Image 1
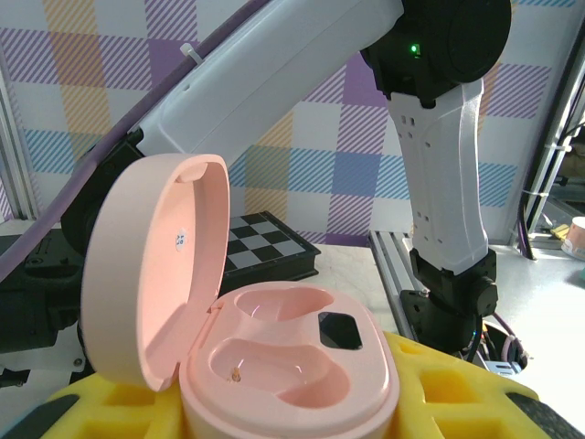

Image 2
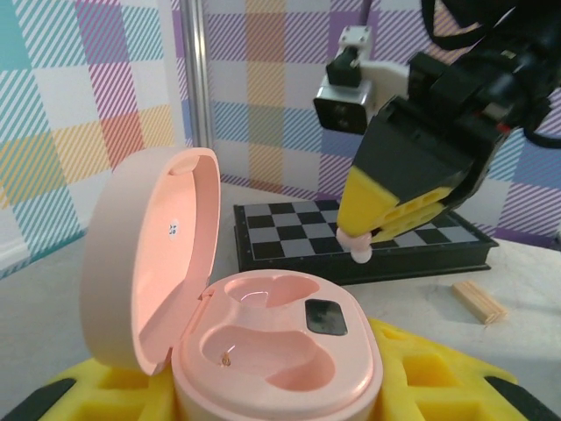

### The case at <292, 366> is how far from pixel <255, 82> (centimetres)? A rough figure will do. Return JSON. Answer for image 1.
{"answer_cm": 18}

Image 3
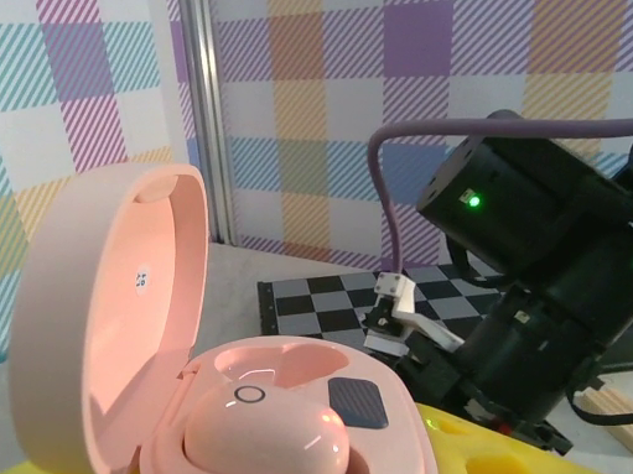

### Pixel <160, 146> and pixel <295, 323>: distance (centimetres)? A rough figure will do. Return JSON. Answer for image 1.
{"answer_cm": 15}

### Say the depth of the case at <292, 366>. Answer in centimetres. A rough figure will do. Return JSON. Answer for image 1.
{"answer_cm": 7}

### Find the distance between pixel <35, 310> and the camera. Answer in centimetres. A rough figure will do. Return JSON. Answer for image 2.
{"answer_cm": 41}

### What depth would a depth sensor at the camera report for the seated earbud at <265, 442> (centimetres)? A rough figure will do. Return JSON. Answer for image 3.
{"answer_cm": 6}

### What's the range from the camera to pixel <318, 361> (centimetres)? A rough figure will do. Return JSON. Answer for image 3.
{"answer_cm": 10}

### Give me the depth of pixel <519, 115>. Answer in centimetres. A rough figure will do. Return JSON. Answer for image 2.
{"answer_cm": 20}

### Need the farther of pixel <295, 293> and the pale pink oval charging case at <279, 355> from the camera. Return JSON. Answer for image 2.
{"answer": "pixel <295, 293>"}

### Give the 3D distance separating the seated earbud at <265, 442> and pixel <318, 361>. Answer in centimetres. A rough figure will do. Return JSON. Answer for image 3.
{"answer_cm": 4}

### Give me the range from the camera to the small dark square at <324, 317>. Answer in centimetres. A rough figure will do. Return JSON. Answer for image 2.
{"answer_cm": 7}

